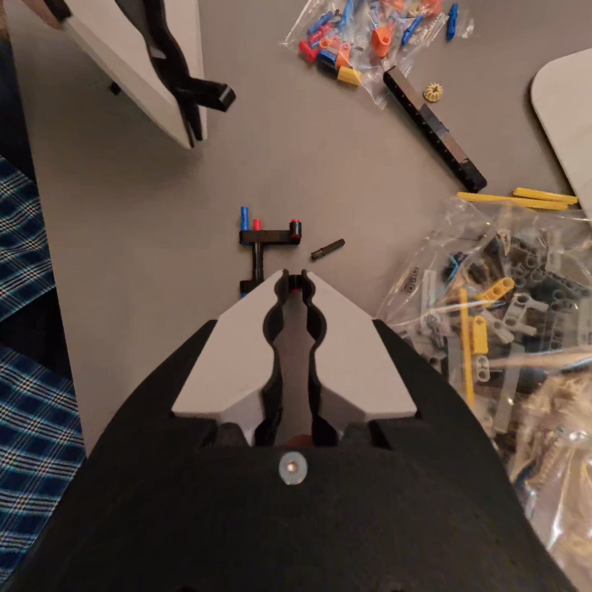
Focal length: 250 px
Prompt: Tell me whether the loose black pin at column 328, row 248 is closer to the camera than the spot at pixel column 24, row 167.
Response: Yes.

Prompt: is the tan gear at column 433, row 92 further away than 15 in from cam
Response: No.

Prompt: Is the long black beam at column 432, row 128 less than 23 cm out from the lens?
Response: Yes.

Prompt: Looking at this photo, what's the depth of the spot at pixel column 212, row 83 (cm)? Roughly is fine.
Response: 12 cm.

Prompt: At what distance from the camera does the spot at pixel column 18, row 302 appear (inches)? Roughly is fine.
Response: 7 in.

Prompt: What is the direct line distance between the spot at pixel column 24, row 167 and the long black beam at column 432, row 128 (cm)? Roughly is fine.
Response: 31 cm.

